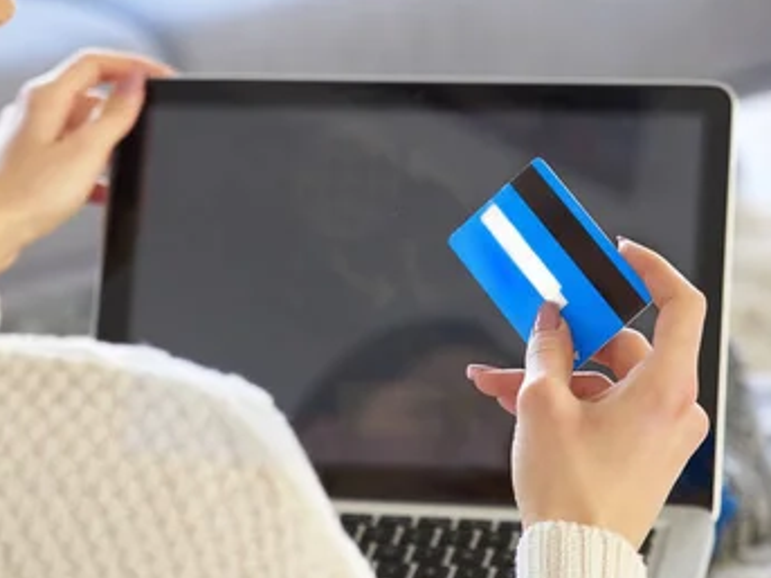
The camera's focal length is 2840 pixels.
Seen from the camera, which is farther off, the laptop keyboard or the blue credit card? the laptop keyboard
What distance is there between pixel [405, 259] and the laptop keyboard at [441, 565]? No need to be exact. Don't use digits. seventeen centimetres
How far away does the laptop screen at [376, 264] sit from the point where this was shot? No need to be exact. Don't use digits. one hundred fifty-eight centimetres
Depth estimate for pixel [259, 320], please. No need to be exact. Don't use digits. one hundred fifty-nine centimetres
What's the depth of pixel [405, 259] in this frame? No need to be exact. Don't use digits. one hundred fifty-eight centimetres
distance camera pixel [563, 97]
No need to be exact. Don't use digits. one hundred fifty-six centimetres
Camera distance of pixel [252, 351]? No need to be exact. Don't use digits. one hundred fifty-nine centimetres
